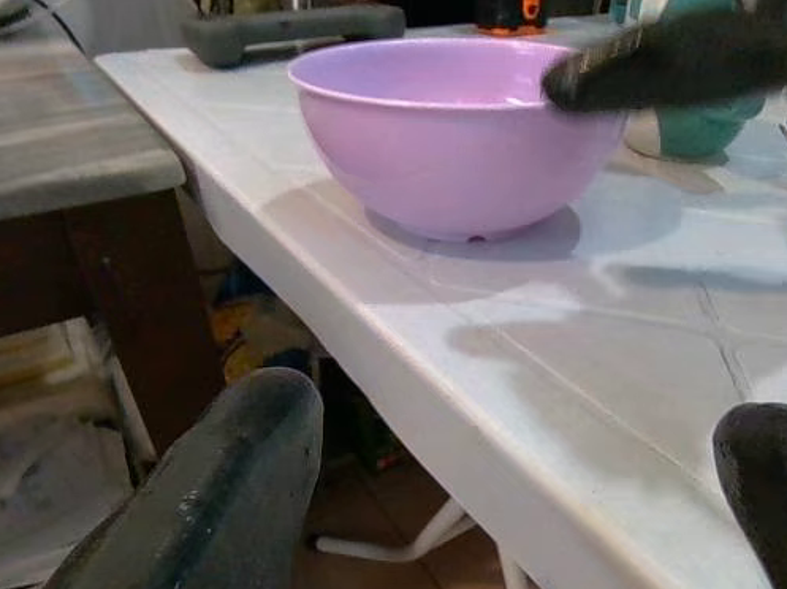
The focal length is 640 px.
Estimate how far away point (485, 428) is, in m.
0.19
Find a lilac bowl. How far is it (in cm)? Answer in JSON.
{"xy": [437, 130], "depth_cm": 21.4}
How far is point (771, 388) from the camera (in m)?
0.20
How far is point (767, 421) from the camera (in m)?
0.09
